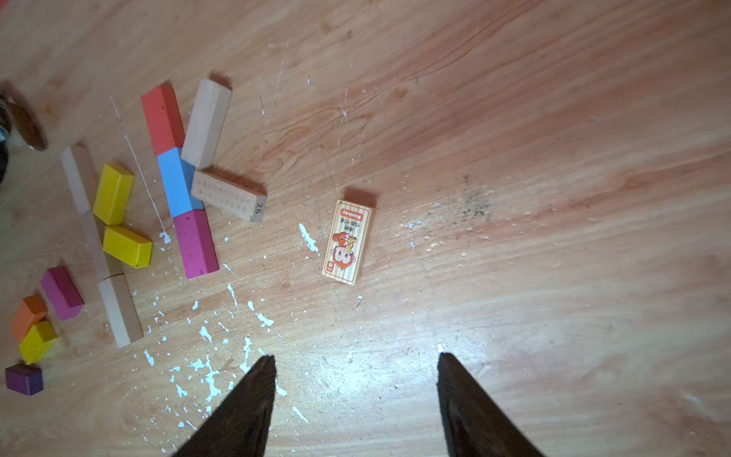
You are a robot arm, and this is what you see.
The real-world length of the red block near (158, 100) comes to approximately 6.1 cm.
Measured along its longest side, the yellow block near (118, 179) is about 6.4 cm.
The red block near (158, 100) is approximately 3.3 cm in width.
